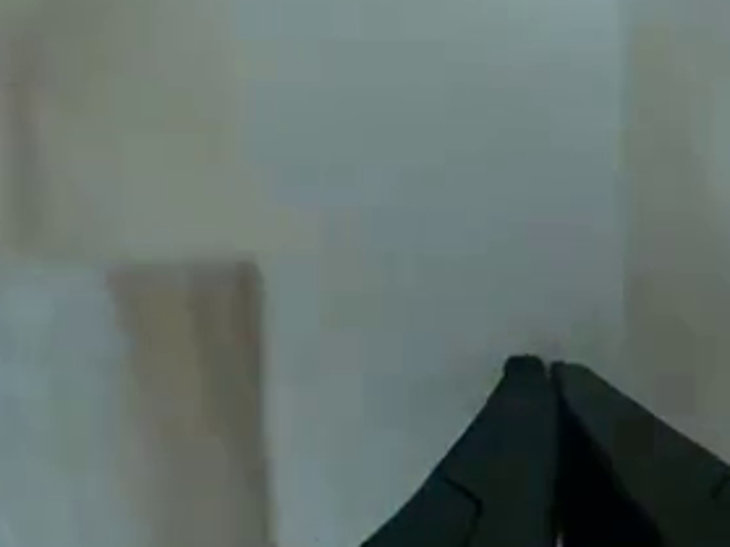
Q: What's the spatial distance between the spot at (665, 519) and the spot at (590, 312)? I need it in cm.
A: 4cm
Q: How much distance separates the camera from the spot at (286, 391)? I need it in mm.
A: 113mm
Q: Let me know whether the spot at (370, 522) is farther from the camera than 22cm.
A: No
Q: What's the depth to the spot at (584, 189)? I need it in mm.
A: 102mm
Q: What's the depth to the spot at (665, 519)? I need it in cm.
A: 6cm
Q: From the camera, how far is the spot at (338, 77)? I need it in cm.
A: 11cm
